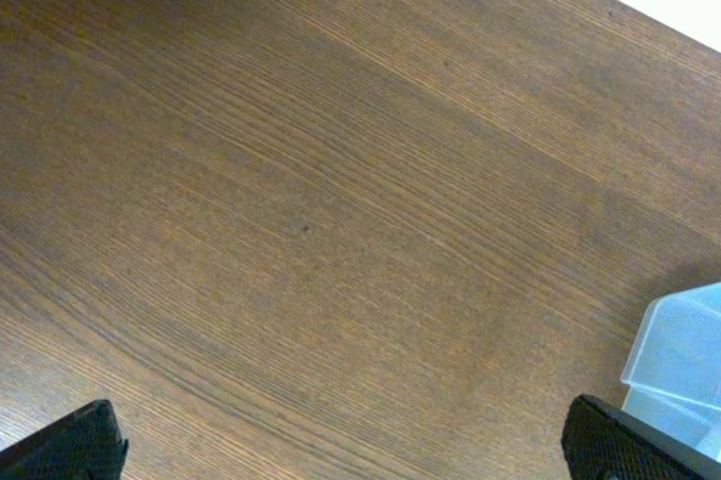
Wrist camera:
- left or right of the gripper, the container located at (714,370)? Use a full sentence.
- Horizontally, the container located at (714,370) is offset from the gripper to the right.
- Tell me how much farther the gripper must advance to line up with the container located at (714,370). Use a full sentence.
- The approach depth from the fingertips to the container located at (714,370) is about 185 mm.
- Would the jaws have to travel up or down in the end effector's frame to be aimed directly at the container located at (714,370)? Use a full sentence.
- In the gripper's frame, the vertical direction toward the container located at (714,370) is down.
